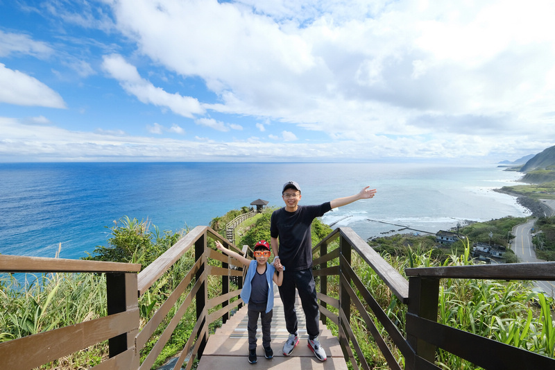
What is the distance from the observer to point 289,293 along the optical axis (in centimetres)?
273

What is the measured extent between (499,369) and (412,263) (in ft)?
11.4

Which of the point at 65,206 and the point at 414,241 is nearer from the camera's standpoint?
the point at 414,241

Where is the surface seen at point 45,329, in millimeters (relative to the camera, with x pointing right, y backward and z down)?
(-2302, -2674, 1432)

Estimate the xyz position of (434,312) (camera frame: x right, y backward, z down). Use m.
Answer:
(0.73, -1.25, 0.59)

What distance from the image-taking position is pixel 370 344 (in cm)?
308

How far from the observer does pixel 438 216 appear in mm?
65000

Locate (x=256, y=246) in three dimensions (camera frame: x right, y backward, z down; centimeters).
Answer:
(-21, -263, 60)

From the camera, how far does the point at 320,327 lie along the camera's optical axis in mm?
3457

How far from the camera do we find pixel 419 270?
1242mm

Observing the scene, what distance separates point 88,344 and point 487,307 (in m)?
3.73

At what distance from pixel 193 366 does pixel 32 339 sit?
2370 millimetres

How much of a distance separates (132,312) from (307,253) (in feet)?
5.49

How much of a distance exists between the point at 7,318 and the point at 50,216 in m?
70.3

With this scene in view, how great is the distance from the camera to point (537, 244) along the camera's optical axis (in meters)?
29.2

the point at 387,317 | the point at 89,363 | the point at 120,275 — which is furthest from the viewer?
the point at 89,363

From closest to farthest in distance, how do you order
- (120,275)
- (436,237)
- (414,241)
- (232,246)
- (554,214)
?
1. (120,275)
2. (232,246)
3. (414,241)
4. (436,237)
5. (554,214)

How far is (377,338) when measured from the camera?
1865mm

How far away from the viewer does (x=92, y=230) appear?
158ft

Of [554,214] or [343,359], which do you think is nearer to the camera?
[343,359]

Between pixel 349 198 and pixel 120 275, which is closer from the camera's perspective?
pixel 120 275

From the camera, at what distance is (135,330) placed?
1.39 meters

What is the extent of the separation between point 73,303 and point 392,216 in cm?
6778
